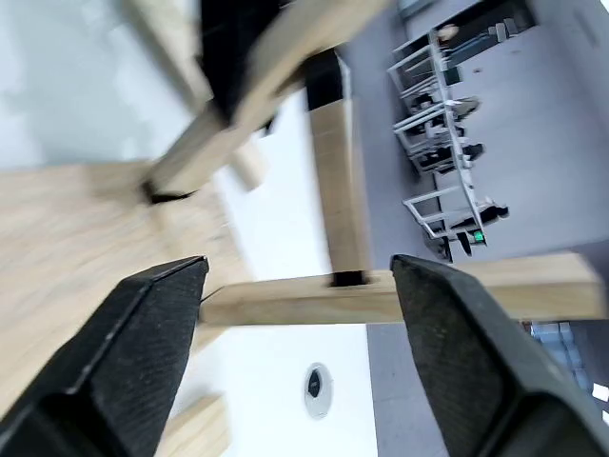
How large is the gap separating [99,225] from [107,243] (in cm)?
1.1

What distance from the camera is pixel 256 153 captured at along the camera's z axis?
12.56 inches

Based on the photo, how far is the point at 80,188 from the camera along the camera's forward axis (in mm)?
167

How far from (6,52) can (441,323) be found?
273 millimetres

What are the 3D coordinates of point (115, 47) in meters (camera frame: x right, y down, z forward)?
(-0.149, -0.160, 0.231)

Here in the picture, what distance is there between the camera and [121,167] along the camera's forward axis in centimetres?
18.9

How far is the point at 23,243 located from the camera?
5.55 inches

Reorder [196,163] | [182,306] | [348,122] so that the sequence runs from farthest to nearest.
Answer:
[196,163] > [348,122] > [182,306]

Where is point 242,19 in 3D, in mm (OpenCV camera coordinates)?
(-28, -109, 139)

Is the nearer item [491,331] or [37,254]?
[491,331]

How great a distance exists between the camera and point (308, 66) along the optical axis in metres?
0.138

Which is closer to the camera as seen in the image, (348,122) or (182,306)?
(182,306)

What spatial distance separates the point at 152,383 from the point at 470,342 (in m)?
0.071

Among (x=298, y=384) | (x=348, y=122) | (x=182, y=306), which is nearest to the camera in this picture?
(x=182, y=306)

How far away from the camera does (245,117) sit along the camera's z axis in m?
0.162

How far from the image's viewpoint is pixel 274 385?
0.912ft

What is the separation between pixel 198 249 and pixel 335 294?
11.6 centimetres

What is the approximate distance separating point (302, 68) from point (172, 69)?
7.20 inches

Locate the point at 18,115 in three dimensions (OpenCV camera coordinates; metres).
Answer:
(-0.169, -0.078, 0.170)

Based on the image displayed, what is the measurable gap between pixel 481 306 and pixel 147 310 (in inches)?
2.88

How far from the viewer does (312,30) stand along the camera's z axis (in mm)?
126

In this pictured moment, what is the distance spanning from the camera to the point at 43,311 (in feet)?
0.463

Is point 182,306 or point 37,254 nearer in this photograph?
point 182,306
